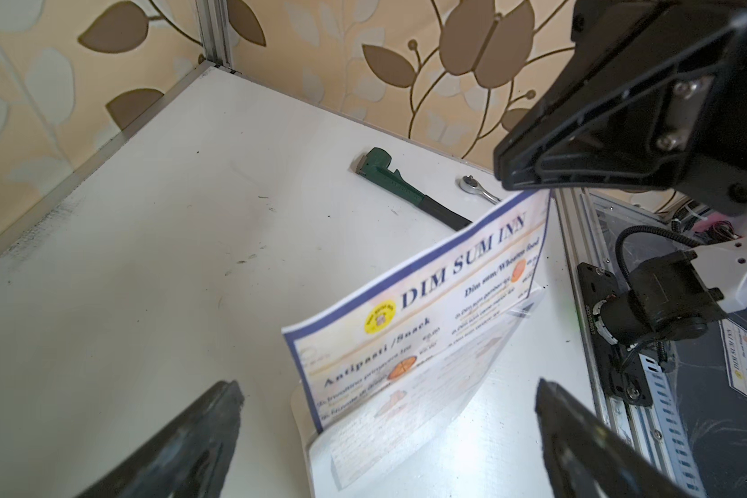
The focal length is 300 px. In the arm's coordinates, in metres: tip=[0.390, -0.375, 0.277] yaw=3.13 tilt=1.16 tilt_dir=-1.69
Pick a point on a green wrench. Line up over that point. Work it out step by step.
Green wrench: at (397, 182)
Going straight down, the gripper lands at: (352, 429)
Gap right in the picture ~ 0.072 m
Gap up in the picture ~ 0.343 m
Picture right, in the arm's axes = (cos(yaw), sin(yaw)) = (cos(3.13), sin(3.13)) = (-1.000, 0.012)
Picture up, in the arm's axes = (-sin(yaw), cos(yaw)) = (-0.012, -1.000)
Move = gap right * picture right + gap up * picture up = 0.072 * (-1.000, 0.012) + 0.343 * (-0.012, -1.000) = (-0.076, -0.342) m
Target = tip + move = (0.390, -0.375) + (-0.076, -0.342) = (0.314, -0.717) m
Length of the move = sqrt((-0.076)**2 + (-0.342)**2) = 0.350 m
Already lined up (within 0.02 m)? 0.350 >= 0.02, so no
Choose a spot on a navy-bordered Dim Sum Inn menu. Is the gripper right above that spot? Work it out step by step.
Navy-bordered Dim Sum Inn menu: at (424, 314)
Going straight down, the gripper lands at: (352, 429)
Gap right in the picture ~ 0.025 m
Gap up in the picture ~ 0.039 m
Picture right, in the arm's axes = (cos(yaw), sin(yaw)) = (cos(3.13), sin(3.13)) = (-1.000, 0.012)
Picture up, in the arm's axes = (-sin(yaw), cos(yaw)) = (-0.012, -1.000)
Move = gap right * picture right + gap up * picture up = 0.025 * (-1.000, 0.012) + 0.039 * (-0.012, -1.000) = (-0.025, -0.039) m
Target = tip + move = (0.390, -0.375) + (-0.025, -0.039) = (0.365, -0.414) m
Length of the move = sqrt((-0.025)**2 + (-0.039)**2) = 0.046 m
Lined up (within 0.02 m)? 0.046 >= 0.02, so no
